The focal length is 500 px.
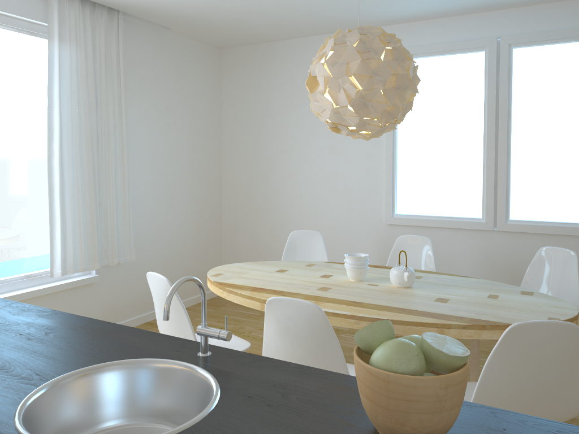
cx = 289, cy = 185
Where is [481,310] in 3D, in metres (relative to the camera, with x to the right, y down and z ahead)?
(0.94, 0.61, 2.45)

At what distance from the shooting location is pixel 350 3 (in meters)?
3.91

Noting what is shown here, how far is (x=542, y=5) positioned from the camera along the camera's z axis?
3933 millimetres

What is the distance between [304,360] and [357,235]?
9.12ft

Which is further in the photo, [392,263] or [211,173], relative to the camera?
[211,173]

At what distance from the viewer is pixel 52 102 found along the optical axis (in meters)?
3.67

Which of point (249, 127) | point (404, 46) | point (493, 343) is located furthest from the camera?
point (249, 127)

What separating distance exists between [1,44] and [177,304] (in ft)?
7.76

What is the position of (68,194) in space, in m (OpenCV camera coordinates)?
(-1.65, 0.06, 3.74)

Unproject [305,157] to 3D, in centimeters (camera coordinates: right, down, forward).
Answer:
(16, -28, 501)

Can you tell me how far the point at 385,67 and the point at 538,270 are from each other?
1822 millimetres

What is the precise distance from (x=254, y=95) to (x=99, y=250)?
2.28 meters

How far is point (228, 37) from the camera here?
4.98 m

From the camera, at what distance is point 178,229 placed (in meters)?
4.92

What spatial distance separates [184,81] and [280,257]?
203cm

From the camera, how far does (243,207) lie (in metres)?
5.39

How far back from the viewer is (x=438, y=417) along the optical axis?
83 cm

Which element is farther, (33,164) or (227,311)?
(227,311)

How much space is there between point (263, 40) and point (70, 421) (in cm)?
444

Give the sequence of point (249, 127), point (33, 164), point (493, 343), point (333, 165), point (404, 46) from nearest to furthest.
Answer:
1. point (33, 164)
2. point (493, 343)
3. point (404, 46)
4. point (333, 165)
5. point (249, 127)

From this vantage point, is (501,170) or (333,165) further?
(333,165)

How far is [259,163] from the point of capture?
528cm

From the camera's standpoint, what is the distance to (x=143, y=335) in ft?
4.67
